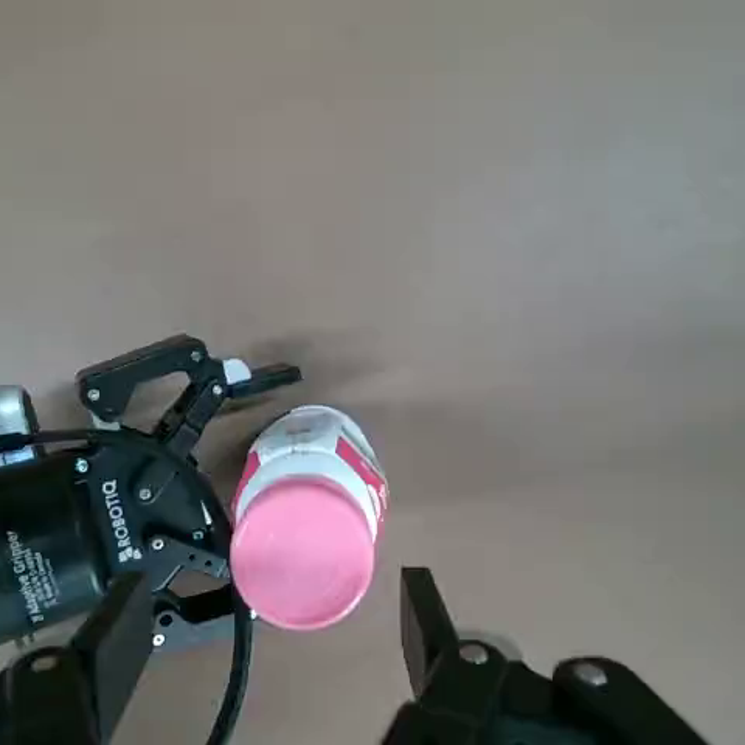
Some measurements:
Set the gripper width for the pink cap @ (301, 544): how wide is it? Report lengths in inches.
1.5 inches
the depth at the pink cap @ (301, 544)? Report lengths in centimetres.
15.8 centimetres
